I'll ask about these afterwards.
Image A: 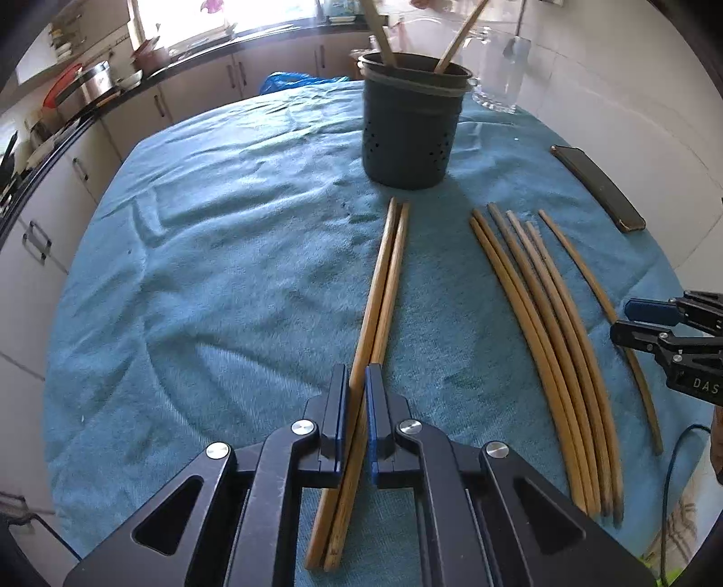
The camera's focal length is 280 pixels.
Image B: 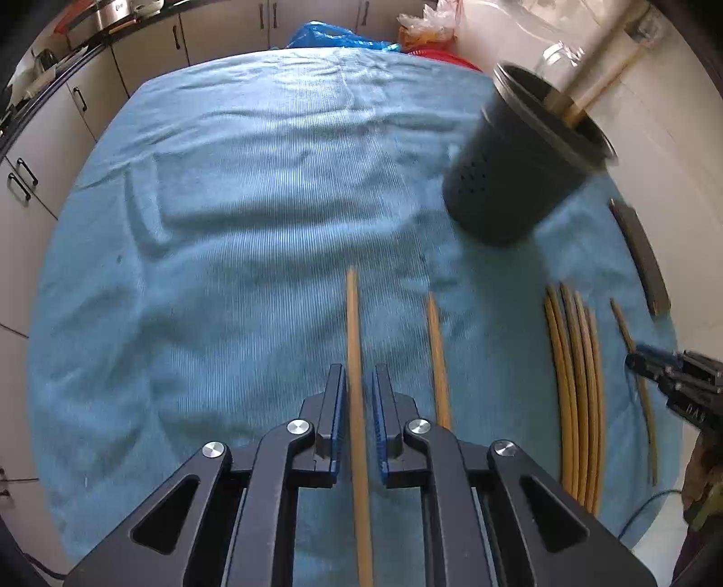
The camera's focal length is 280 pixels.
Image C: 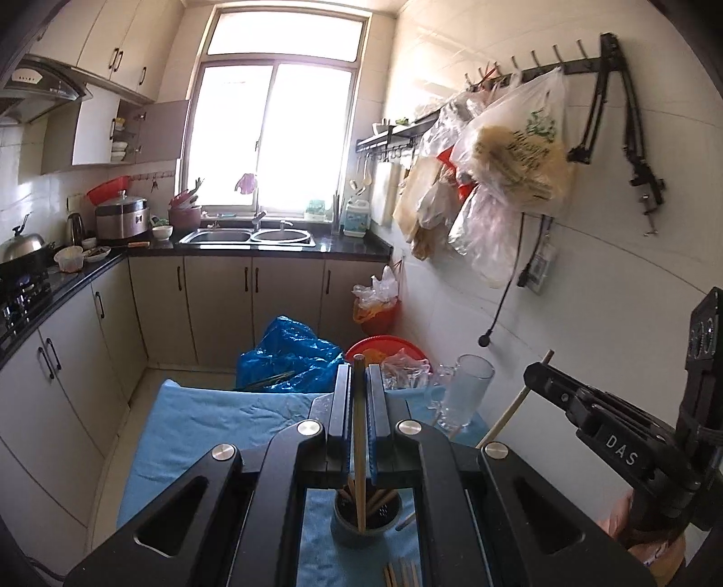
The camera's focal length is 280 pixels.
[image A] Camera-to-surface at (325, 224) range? The surface at (325, 224) sits about 7.5 in away.
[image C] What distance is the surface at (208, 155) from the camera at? Somewhere near 60.1 in.
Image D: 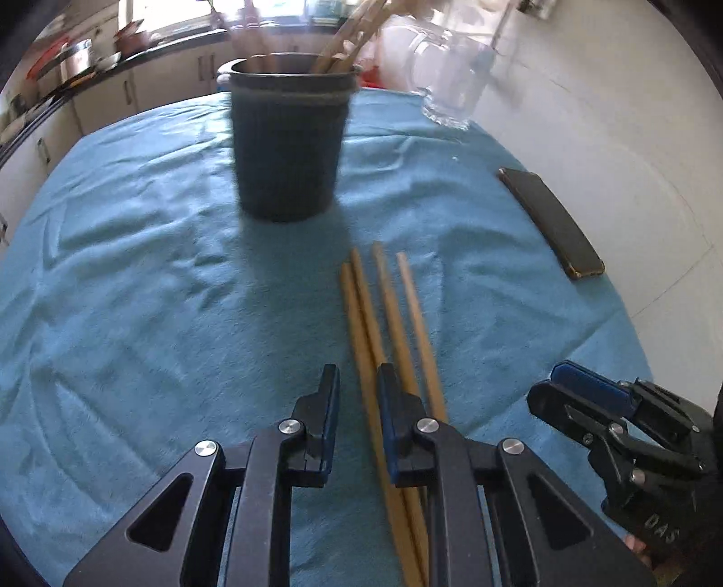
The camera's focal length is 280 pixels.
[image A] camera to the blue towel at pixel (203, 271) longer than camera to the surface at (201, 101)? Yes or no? no
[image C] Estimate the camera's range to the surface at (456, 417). Close to 20.3 in.
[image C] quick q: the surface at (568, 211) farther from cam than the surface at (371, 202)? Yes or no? no
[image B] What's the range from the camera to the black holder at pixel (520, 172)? Approximately 4.5 in.
